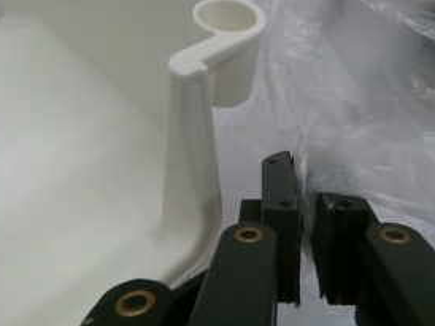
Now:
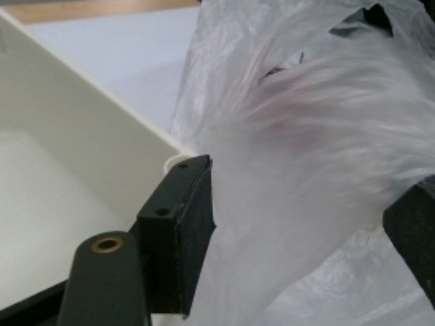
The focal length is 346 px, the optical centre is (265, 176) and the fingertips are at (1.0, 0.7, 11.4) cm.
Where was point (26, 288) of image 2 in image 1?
[37, 202]
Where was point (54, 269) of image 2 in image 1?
[74, 186]
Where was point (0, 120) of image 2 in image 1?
[5, 2]
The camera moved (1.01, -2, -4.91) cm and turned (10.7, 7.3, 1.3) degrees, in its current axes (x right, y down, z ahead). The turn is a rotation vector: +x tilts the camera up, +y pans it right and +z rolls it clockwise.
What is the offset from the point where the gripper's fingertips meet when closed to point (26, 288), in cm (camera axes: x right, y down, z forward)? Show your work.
Same point in image 1: (37, 202)
Lens distortion: small
Corrected for the turn = (37, 202) rotated by (-10.7, -7.3, -1.3) degrees = (-41, 282)
Disparity in x = -41 - 26 = -67 px
Pixels from centre = -41 - 265 = -306 px
Depth = (focal length * move right - pixels from centre * move ahead) / disparity = (346 * 1.01 - (-306) * (-4.91)) / (-67) = (349.46 - 1502.46) / (-67) = -1153 / (-67) = 17.2 cm
Right of the camera = (x - centre x) * depth / focal length = (26 - 265) * 17.2 / 346 = -11.9 cm
Down from the camera = (y - centre y) * depth / focal length = (288 - 176) * 17.2 / 346 = 5.6 cm
Offset = (right, down, depth) - fingertips = (-11.9, 5.6, 17.2) - (1.0, 0.7, 11.4) = (-12.9, 4.9, 5.8) cm
Between the fingers? no
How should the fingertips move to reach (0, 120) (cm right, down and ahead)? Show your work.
Same point in image 1: (5, 2)
Lens distortion: small
Corrected for the turn = (5, 2) rotated by (-10.7, -7.3, -1.3) degrees = (-51, 69)
Disparity in x = -51 - 0 = -51 px
Pixels from centre = -51 - 265 = -316 px
Depth = (focal length * move right - pixels from centre * move ahead) / disparity = (346 * 1.01 - (-316) * (-4.91)) / (-51) = (349.46 - 1551.56) / (-51) = -1202.1 / (-51) = 23.6 cm
Right of the camera: about -18.3 cm
Down from the camera: about -3.9 cm
Offset = (right, down, depth) - fingertips = (-18.3, -3.9, 23.6) - (1.0, 0.7, 11.4) = (-19.3, -4.6, 12.2) cm
Between the fingers? no
